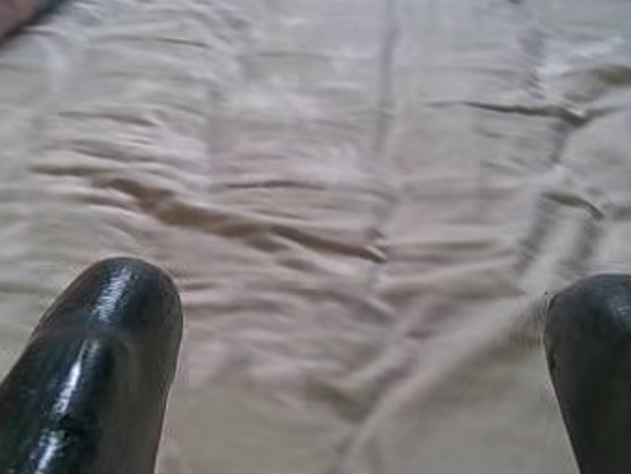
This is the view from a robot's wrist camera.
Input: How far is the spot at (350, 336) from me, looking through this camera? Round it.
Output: Approximately 42cm
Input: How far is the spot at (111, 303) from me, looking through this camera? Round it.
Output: Approximately 9cm
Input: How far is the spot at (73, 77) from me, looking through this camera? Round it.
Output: Approximately 65cm
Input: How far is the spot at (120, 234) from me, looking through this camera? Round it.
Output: Approximately 49cm
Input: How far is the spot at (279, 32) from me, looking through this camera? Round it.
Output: Approximately 74cm
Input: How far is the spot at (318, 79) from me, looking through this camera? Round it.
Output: Approximately 67cm
